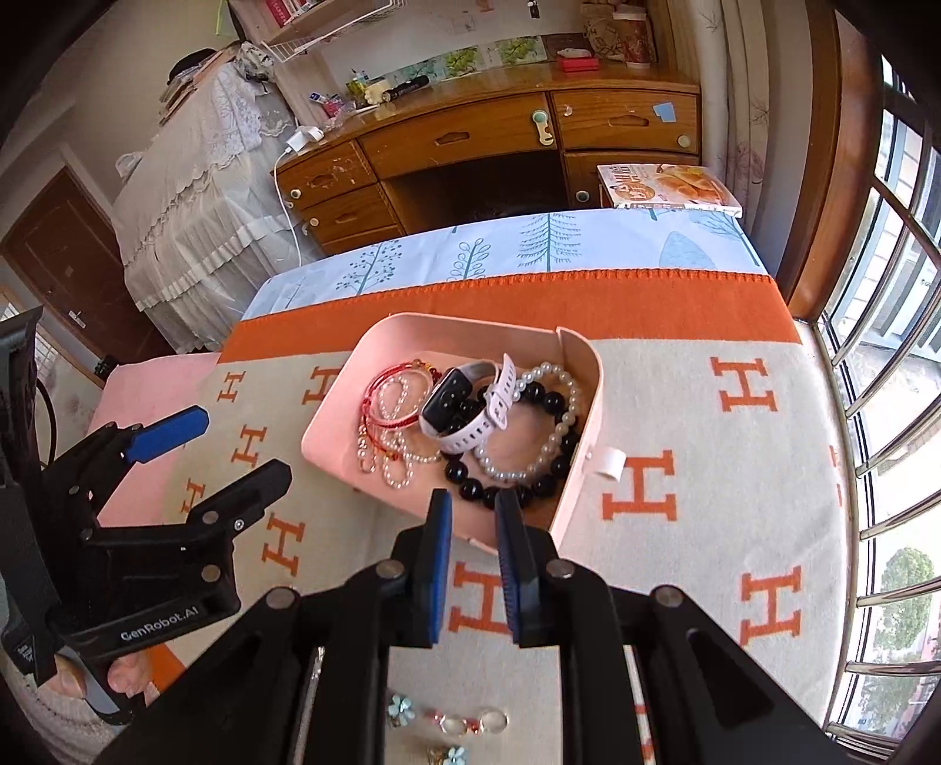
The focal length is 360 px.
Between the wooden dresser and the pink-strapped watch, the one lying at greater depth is the wooden dresser.
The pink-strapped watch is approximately 6.9 centimeters in width.
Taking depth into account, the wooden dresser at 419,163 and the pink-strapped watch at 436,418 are 84.1 centimeters apart.
